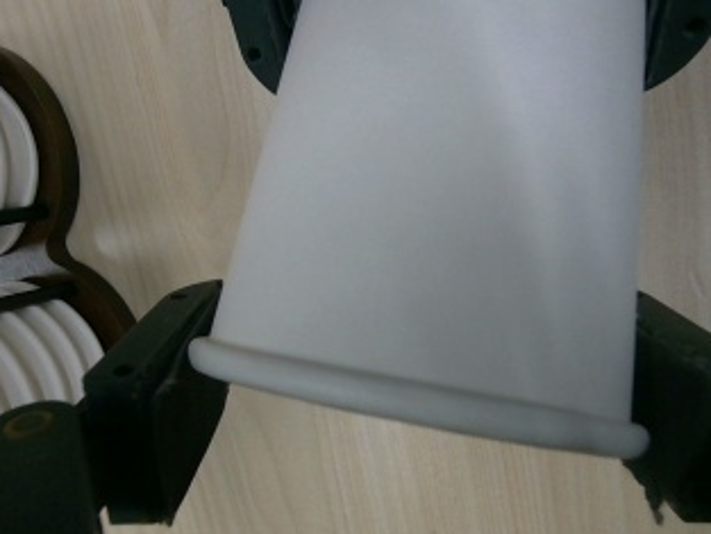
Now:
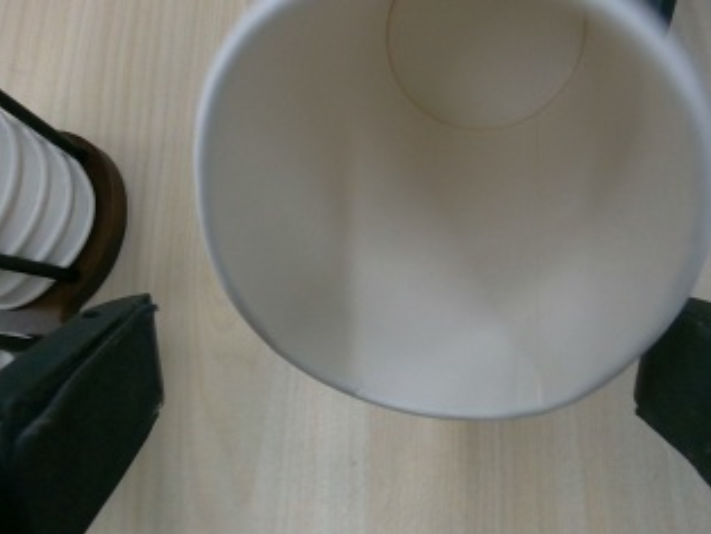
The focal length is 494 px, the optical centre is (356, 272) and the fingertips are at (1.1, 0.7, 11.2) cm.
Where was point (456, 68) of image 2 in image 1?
out of view
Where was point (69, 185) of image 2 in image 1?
out of view
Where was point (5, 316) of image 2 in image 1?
out of view
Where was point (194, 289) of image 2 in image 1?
[171, 200]
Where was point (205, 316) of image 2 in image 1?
[191, 227]
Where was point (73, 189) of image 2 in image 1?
out of view
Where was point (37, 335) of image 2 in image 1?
[38, 278]
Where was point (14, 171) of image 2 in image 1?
out of view
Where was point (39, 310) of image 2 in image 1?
[24, 250]
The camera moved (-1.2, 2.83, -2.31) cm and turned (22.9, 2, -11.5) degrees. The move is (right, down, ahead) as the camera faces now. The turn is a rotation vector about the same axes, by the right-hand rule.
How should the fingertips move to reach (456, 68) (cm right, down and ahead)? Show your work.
In image 1: out of view, so can't triangulate
Depth by eye: about 8.8 cm
Right of the camera = (x - centre x) * depth / focal length = (456 - 356) * 8.8 / 494 = 1.8 cm
Down from the camera = (y - centre y) * depth / focal length = (68 - 272) * 8.8 / 494 = -3.6 cm
From the fingertips = (right, down, depth) - fingertips = (1.8, -3.6, 8.8) - (1.1, 0.7, 11.2) = (0.7, -4.3, -2.4) cm
Would closing now pinch that exact spot? no
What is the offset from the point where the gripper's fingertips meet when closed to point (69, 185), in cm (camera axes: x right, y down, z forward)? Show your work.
In image 1: out of view, so can't triangulate
Depth by eye: about 22.4 cm
Right of the camera: about -13.2 cm
Down from the camera: about -4.0 cm
From the fingertips = (right, down, depth) - fingertips = (-13.2, -4.0, 22.4) - (1.1, 0.7, 11.2) = (-14.3, -4.7, 11.2) cm
Would closing now pinch that exact spot? no
